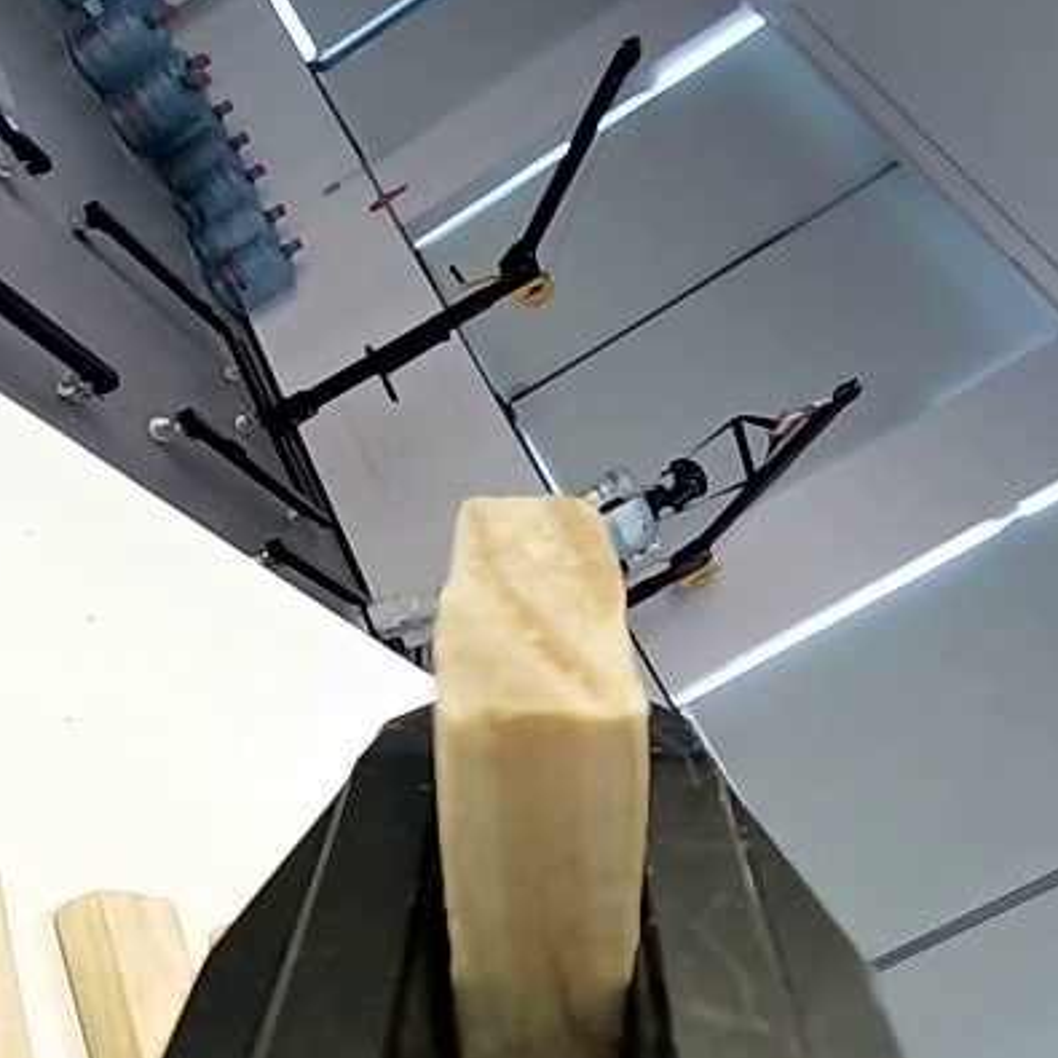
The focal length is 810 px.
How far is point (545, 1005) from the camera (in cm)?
6.1
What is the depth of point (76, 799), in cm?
31.8
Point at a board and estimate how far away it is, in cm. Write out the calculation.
Location: (539, 695)
Edge pixels: (444, 865), (645, 862)
Apparent span = √((645 − 444)² + (865 − 862)²) = 201 px
Real span ≈ 1.5 cm
Depth = focal length × real span / apparent span = 810 × 1.5 / 201 = 6.0 cm
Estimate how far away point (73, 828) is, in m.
0.309
